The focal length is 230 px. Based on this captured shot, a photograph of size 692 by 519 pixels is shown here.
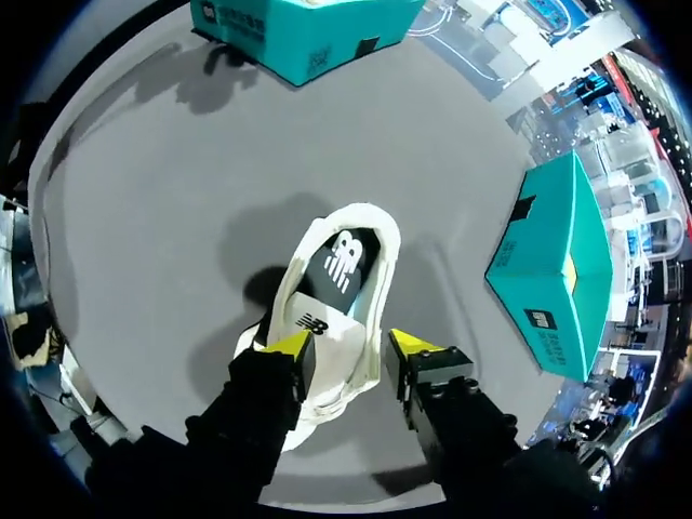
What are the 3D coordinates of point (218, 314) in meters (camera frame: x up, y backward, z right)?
(-0.073, -0.220, -0.148)

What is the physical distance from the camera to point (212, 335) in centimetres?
21.4

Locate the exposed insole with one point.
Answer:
[337,266]

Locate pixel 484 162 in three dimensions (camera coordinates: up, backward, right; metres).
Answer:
(0.156, -0.342, 0.242)

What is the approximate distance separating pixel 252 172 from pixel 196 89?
0.200 metres

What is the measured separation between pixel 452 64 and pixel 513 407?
0.800 m

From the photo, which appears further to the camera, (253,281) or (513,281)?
(513,281)

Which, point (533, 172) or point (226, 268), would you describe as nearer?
point (226, 268)

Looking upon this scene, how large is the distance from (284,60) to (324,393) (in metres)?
0.380

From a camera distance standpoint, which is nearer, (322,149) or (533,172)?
(322,149)

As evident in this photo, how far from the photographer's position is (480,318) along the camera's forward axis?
1.004ft

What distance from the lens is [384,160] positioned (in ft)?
0.949

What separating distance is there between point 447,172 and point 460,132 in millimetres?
103

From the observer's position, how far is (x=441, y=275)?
293 mm

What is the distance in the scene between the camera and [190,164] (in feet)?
0.735

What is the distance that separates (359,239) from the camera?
23.1 centimetres

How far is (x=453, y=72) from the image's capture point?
0.363 m

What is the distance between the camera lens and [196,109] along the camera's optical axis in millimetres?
228
